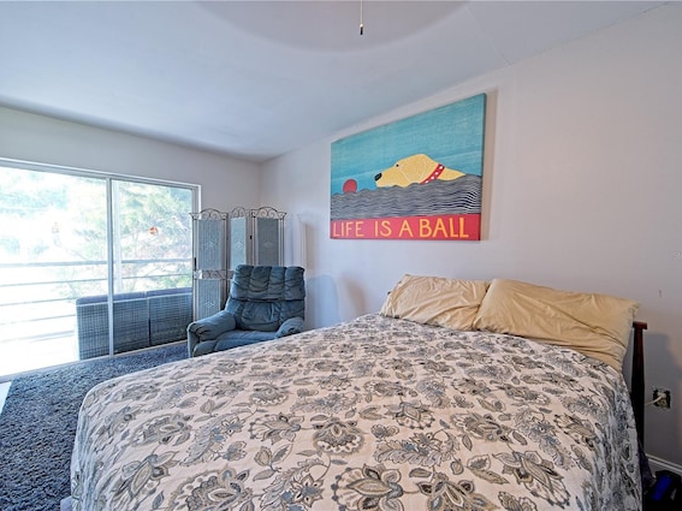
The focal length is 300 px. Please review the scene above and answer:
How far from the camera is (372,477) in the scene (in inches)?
27.2

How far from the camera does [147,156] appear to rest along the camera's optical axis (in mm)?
3404

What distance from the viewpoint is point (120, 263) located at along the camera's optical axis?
3328mm

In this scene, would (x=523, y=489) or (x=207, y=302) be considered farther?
(x=207, y=302)

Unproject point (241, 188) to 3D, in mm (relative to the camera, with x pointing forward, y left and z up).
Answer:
(4296, 1459, 978)

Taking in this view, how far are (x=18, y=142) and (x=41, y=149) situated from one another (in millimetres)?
154

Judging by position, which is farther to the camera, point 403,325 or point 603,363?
point 403,325

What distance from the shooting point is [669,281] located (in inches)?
64.8

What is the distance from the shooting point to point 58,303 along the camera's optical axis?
9.91 ft

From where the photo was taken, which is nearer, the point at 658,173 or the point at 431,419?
the point at 431,419

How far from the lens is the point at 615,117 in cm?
177

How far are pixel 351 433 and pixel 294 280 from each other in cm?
237

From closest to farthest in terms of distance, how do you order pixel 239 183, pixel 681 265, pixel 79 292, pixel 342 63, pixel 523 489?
pixel 523 489 < pixel 681 265 < pixel 342 63 < pixel 79 292 < pixel 239 183

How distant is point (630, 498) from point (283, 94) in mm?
3018

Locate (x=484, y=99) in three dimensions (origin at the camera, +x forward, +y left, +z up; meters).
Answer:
(2.19, -1.02, 1.12)

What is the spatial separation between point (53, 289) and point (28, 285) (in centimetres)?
19

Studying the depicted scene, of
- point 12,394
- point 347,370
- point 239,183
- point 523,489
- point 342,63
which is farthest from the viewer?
point 239,183

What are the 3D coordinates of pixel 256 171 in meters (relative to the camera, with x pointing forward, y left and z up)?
(4.46, 1.28, 1.27)

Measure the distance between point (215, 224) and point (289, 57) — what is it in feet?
7.97

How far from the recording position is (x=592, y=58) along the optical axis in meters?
1.84

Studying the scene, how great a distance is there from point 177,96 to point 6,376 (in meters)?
3.05

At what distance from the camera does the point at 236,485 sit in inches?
25.9

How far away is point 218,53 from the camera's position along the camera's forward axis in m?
1.88
